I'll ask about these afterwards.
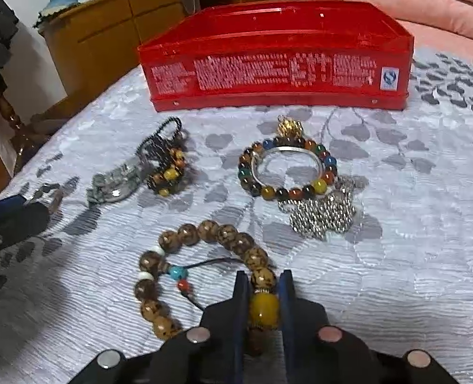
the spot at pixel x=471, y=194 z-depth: 0.141 m
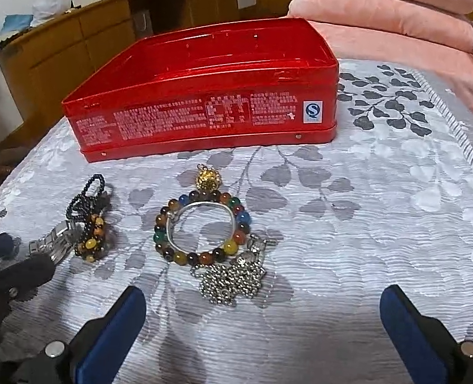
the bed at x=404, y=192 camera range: 0.182 m
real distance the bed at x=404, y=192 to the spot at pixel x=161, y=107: 0.196 m
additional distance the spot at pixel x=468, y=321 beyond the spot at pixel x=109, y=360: 0.032 m
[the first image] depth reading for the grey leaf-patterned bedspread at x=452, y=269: 0.112 m
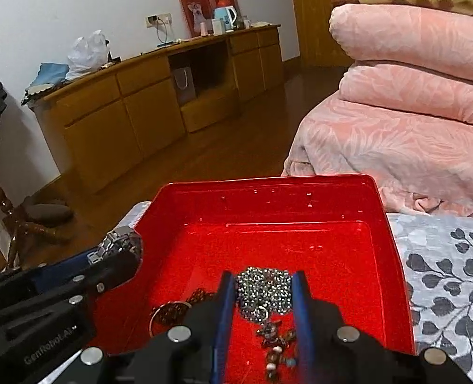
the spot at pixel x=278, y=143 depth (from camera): 1.688 m
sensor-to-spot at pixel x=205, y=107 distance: 1.928 m
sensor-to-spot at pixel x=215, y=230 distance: 0.368 m
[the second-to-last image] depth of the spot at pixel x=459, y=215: 0.159 m
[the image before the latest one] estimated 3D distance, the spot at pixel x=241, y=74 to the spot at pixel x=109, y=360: 0.192 m
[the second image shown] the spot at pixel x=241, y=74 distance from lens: 0.200 m
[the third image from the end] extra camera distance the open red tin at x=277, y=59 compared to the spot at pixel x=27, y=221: 0.081 m
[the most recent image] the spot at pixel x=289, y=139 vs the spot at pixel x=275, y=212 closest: the spot at pixel x=275, y=212
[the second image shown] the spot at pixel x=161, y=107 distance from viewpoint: 0.222 m
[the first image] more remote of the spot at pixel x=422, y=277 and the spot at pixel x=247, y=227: the spot at pixel x=247, y=227
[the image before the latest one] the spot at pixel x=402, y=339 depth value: 0.077 m
